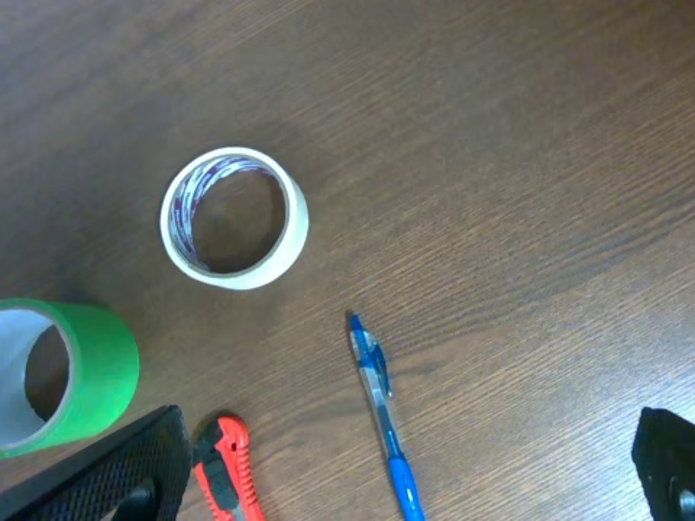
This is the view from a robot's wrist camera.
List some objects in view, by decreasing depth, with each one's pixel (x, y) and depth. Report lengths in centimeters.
1. white tape roll: [186, 190]; 30.9 cm
2. blue pen: [369, 355]; 29.1 cm

